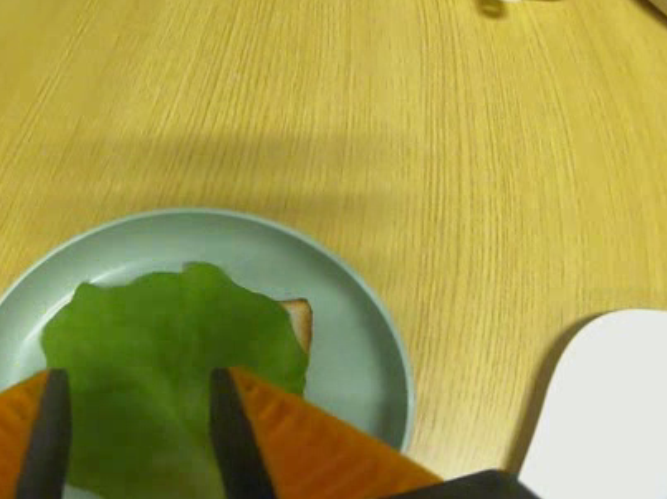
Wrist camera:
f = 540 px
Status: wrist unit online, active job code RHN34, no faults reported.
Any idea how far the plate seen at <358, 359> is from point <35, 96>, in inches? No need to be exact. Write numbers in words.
Eleven inches

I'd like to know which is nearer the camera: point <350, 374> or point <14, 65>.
Point <350, 374>

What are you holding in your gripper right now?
Nothing, as far as I can see.

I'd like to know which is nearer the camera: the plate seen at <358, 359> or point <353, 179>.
The plate seen at <358, 359>

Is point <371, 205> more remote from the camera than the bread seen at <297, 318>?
Yes

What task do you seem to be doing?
I seem to be making a sandwich.

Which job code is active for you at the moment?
The active job code is RHN34.

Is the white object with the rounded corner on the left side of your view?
No, it's on the right.

